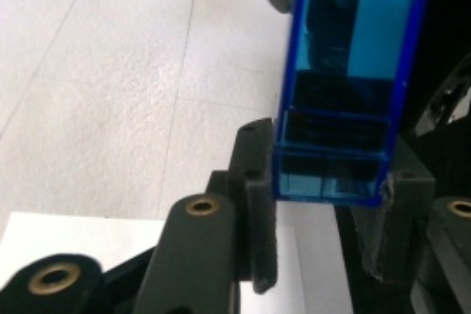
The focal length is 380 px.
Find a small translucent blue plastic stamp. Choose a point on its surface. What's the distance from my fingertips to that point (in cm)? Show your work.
Where the fingertips would meet: at (304, 171), depth ≈ 10.8 cm
Small translucent blue plastic stamp: at (357, 16), depth ≈ 7.5 cm
Forward = object depth − fingertip depth = 7.5 − 10.8 = -3.3 cm
Right of the fingertips ≈ 0.9 cm
Down from the fingertips ≈ -3.0 cm
Total distance = √(forward² + right² + down²) = √((-3.3)² + 0.9² + (-3.0)²) = 4.5 cm
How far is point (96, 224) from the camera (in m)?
0.20
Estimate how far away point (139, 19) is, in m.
0.31
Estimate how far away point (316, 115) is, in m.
0.09
